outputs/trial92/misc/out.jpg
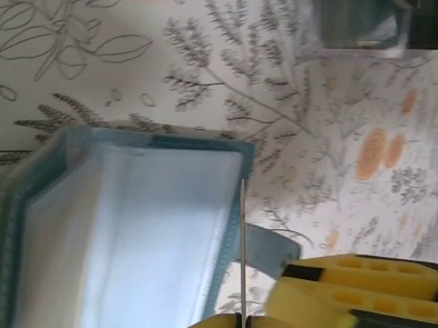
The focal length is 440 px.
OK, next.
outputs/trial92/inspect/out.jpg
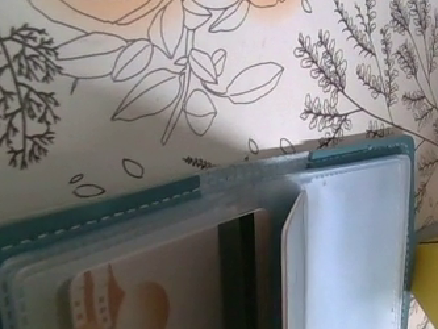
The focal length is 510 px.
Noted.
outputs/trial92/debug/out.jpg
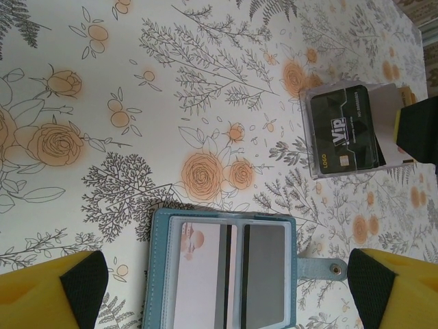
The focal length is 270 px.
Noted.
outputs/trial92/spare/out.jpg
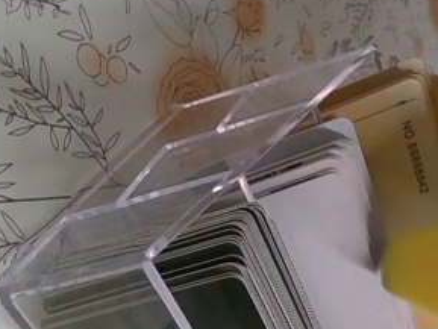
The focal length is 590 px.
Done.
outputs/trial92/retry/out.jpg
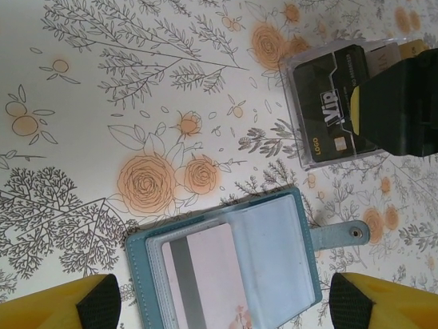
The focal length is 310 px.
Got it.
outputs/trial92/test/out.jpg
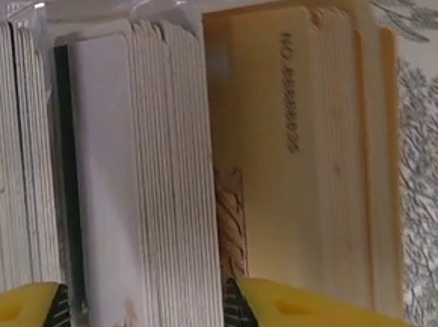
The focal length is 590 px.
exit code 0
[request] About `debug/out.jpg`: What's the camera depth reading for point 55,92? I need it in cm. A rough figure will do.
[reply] 16 centimetres
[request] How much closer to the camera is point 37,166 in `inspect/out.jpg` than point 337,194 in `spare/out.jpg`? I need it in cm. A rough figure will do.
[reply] 6 centimetres
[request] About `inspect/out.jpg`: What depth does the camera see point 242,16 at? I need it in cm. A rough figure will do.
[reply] 12 centimetres
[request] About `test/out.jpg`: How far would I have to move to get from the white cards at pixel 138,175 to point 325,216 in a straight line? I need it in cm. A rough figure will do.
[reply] 4 centimetres
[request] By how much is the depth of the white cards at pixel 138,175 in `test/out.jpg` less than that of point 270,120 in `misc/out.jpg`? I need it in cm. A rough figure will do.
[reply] 8 centimetres
